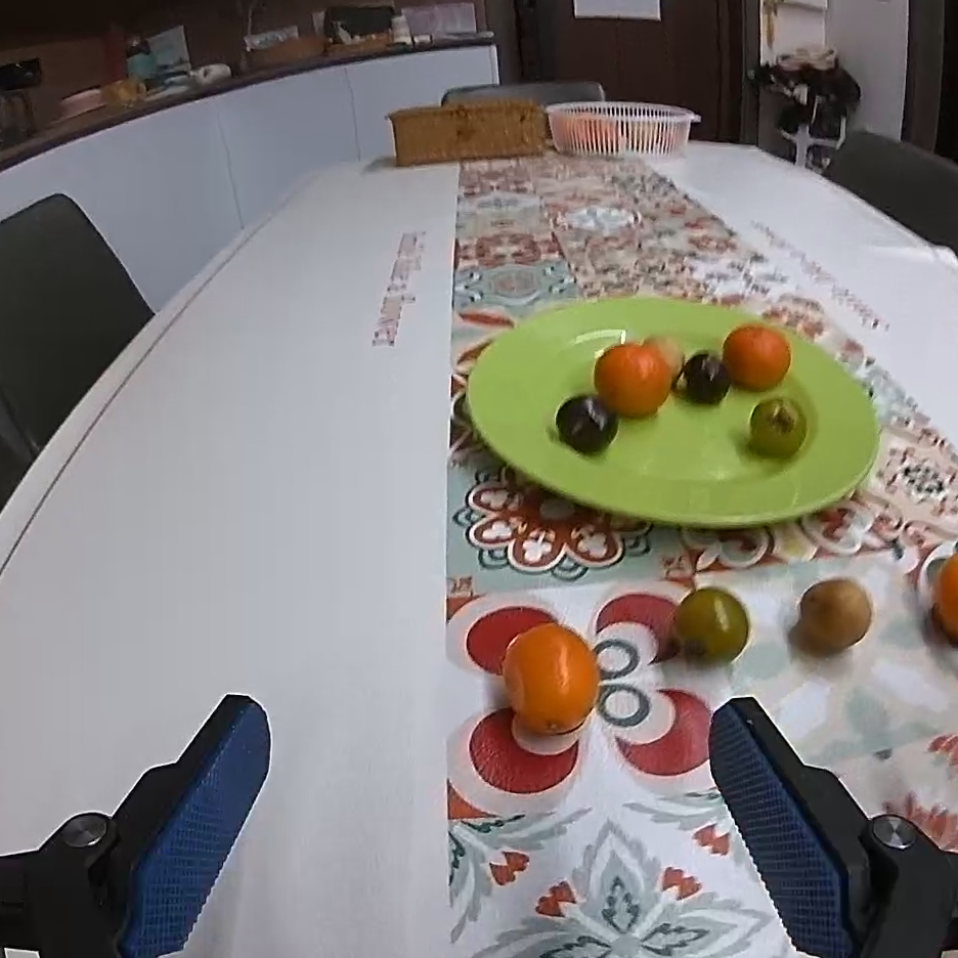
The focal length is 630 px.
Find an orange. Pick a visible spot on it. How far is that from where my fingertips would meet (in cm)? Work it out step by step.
Where the fingertips would meet: pixel (488, 698), depth: about 13.1 cm
Orange: pixel (550, 671), depth: about 19.1 cm
Ahead = object depth - fingertip depth = 19.1 - 13.1 = 6.0 cm
Right of the fingertips: about 1.9 cm
Down from the fingertips: about 0.8 cm
Total distance = sqrt(ahead^2 + right^2 + down^2) = sqrt(6.0^2 + 1.9^2 + 0.8^2) = 6.3 cm
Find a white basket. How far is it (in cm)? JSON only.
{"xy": [584, 127], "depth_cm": 88.2}
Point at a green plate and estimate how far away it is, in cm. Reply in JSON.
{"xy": [681, 464], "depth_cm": 29.1}
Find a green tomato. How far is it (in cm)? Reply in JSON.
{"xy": [778, 432], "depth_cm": 27.6}
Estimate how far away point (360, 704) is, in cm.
21.6
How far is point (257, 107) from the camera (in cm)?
156.3
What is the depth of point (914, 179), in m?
0.62
